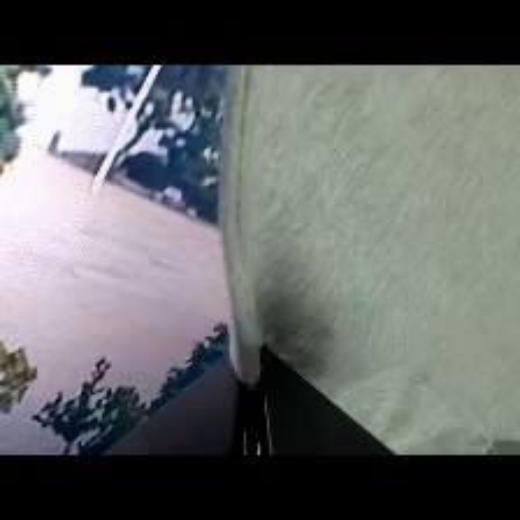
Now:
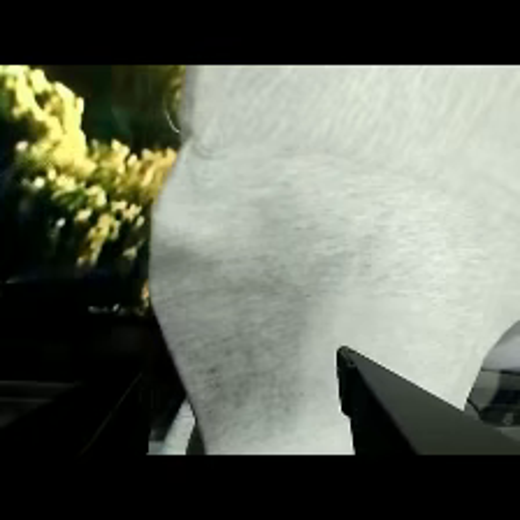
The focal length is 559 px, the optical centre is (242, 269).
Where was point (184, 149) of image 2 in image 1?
moved
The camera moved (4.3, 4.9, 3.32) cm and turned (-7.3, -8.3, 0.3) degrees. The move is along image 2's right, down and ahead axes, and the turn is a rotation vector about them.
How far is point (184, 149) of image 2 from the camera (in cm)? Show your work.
In image 1: it moved, so can't triangulate
Depth by eye ≈ 16.4 cm
